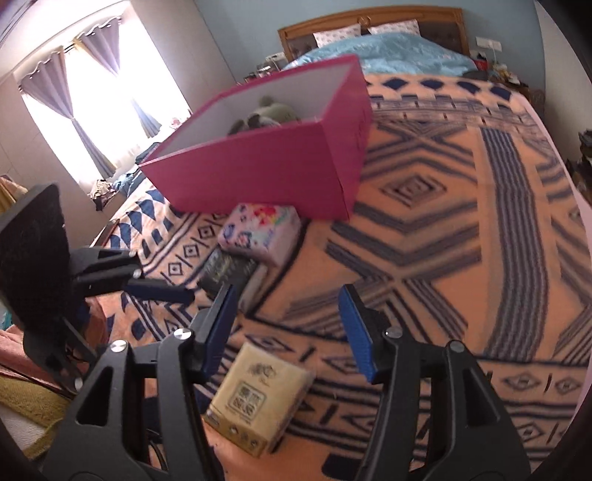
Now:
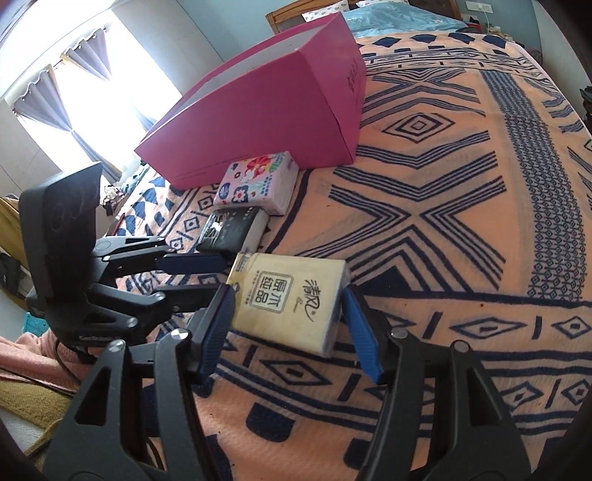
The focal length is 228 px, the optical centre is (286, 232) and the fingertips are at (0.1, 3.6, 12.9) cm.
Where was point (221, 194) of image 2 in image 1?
[225, 233]
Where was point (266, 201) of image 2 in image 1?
[267, 255]
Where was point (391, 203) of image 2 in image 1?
[378, 266]
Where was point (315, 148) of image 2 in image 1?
[318, 203]
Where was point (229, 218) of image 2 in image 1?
[231, 264]
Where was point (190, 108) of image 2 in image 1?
[203, 148]
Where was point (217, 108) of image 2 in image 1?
[230, 154]
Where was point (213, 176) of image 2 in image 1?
[216, 206]
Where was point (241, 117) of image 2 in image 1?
[254, 168]
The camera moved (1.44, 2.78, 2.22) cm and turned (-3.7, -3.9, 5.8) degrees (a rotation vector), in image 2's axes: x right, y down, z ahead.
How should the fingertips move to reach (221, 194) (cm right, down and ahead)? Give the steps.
In image 1: (225, 233)
Lens distortion: small
With the camera's turn undone = (225, 233) rotated by (3.7, 3.9, -5.8) degrees = (241, 224)
Parallax in y = 224 - 194 = 30 px
Pixels from centre = 224 - 232 = -8 px
Depth = (focal length * move down - pixels from centre * move ahead) / parallax = (228 * 2.78 - (-8) * 2.22) / 30 = (633.84 - (-17.76)) / 30 = 651.6 / 30 = 21.7 cm
Right of the camera: about -6.5 cm
Down from the camera: about -3.7 cm
From the fingertips = (right, down, depth) - fingertips = (-6.5, -3.7, 21.7) - (0.1, 3.6, 12.9) = (-6.6, -7.3, 8.8) cm
Between the fingers? no
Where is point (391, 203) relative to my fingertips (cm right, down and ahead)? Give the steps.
In image 1: (378, 266)
Lens distortion: too large to triangulate
Depth by eye: about 14.4 cm
Right of the camera: about 7.2 cm
Down from the camera: about -1.9 cm
From the fingertips = (right, down, depth) - fingertips = (7.2, -1.9, 14.4) - (0.1, 3.6, 12.9) = (7.1, -5.5, 1.5) cm
Between the fingers? no
